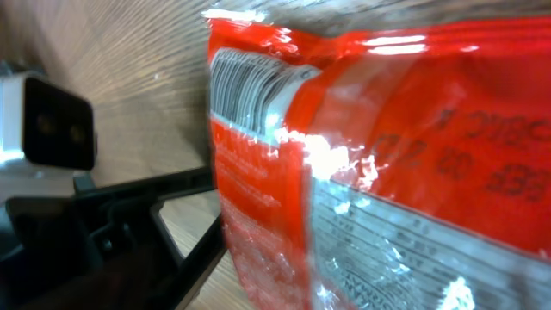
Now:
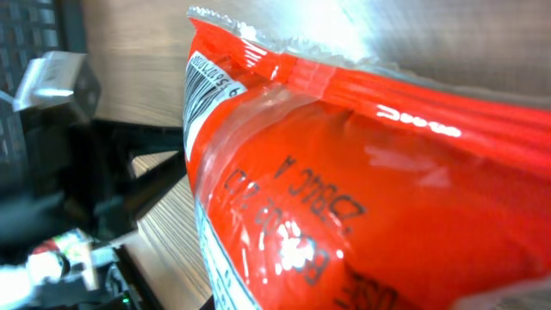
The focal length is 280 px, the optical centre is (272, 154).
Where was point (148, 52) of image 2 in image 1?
[102, 100]
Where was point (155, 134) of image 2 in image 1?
moved
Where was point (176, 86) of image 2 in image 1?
[132, 128]
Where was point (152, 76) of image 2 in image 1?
[113, 122]
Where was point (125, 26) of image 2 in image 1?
[78, 80]
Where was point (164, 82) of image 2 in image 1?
[123, 126]
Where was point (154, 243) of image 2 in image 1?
hidden
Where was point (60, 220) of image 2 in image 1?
moved
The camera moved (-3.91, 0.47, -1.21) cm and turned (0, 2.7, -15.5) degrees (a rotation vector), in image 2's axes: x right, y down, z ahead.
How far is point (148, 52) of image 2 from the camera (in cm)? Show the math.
Match in image 1: (102, 100)
Lens distortion: small
Without the rotation = (102, 100) rotated by (0, -2.7, 15.5) degrees = (105, 52)
Shift in x = 105 - 148 = -43 px
Pixels from centre = 105 - 272 = -167 px
Depth = (focal length * move right - pixels from centre * move ahead) / shift = (280 * (-3.91) - (-167) * (-1.21)) / (-43) = (-1094.8 - 202.07) / (-43) = -1296.87 / (-43) = 30.2 cm
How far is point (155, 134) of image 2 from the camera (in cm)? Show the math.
Match in image 1: it moved, so can't triangulate
Depth: about 20.1 cm
